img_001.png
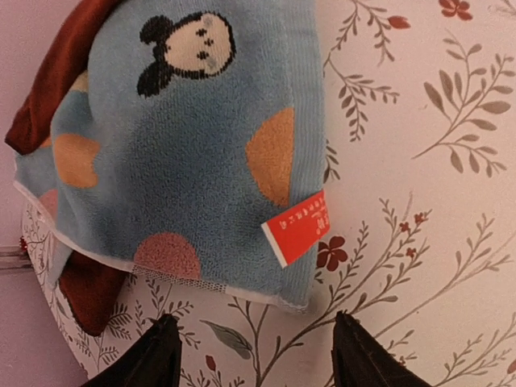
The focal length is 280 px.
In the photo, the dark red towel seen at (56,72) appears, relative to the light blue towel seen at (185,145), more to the left.
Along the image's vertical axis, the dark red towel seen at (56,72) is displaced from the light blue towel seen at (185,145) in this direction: up.
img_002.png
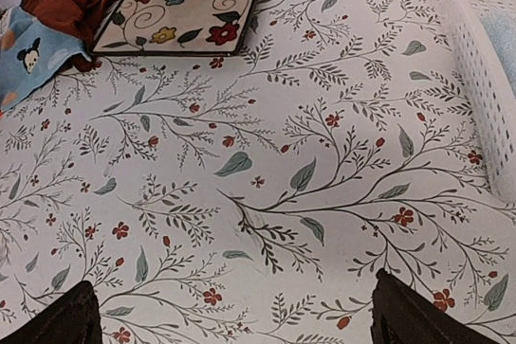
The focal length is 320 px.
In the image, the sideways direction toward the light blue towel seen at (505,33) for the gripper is right.
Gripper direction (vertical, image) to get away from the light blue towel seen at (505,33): down.
